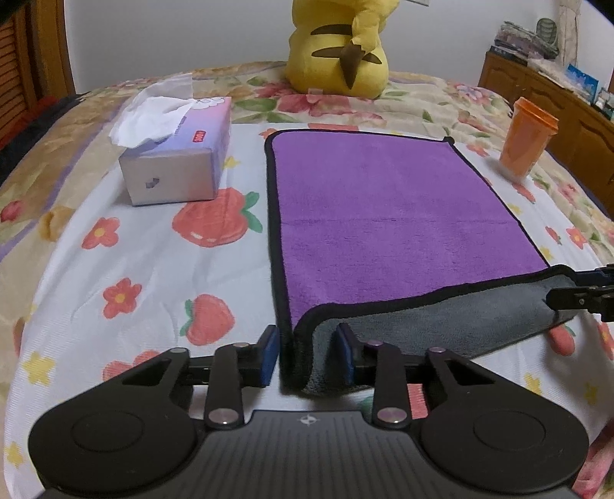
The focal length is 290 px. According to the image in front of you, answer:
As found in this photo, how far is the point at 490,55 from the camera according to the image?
1.170m

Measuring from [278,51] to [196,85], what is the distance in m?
0.921

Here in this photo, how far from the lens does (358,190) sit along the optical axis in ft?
0.887

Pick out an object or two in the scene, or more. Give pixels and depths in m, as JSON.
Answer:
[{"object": "yellow plush toy", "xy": [337, 50], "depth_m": 0.447}, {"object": "purple towel", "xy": [383, 207], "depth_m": 0.256}, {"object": "tissue box", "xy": [176, 161], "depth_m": 0.210}]

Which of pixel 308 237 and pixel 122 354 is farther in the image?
pixel 308 237

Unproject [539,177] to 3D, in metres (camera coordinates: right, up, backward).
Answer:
(0.478, 0.185, -0.430)

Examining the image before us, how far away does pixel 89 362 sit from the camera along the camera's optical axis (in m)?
0.135

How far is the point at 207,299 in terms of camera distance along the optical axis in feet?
0.588

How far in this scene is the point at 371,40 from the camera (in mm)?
420

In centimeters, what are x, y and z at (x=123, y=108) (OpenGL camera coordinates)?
(-39.3, 33.3, -43.8)

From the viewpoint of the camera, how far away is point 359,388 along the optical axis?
0.488 ft

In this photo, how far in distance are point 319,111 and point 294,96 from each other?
6.9cm

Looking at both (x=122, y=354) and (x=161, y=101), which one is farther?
(x=161, y=101)

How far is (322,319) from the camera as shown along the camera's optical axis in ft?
0.509

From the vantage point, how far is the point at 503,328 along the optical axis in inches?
6.51

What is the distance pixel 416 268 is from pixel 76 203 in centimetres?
37.5

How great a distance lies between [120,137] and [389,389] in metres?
0.259

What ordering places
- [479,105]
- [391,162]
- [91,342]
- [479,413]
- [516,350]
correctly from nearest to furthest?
1. [479,413]
2. [91,342]
3. [516,350]
4. [391,162]
5. [479,105]
